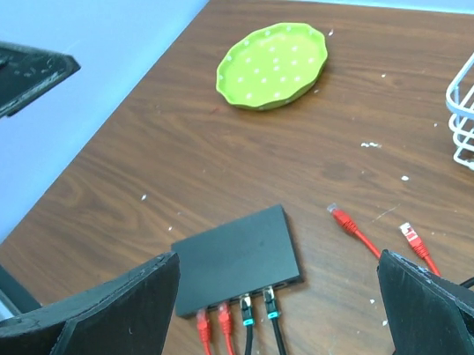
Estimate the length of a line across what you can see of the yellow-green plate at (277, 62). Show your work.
Real size ≈ 19.3 cm
Edges: (216, 85), (326, 49)
Size in pixels = √((326 - 216)² + (85 - 49)²) = 116 px
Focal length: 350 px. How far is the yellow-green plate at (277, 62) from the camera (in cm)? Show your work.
Distance from the camera = focal length × real size / size in pixels = 350 × 19.3 / 116 = 58.2 cm
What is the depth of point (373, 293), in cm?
38.0
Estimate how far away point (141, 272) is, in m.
0.115
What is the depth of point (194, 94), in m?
0.636
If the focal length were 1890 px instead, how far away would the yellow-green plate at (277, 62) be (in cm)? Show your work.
Distance from the camera = focal length × real size / size in pixels = 1890 × 19.3 / 116 = 314.5 cm
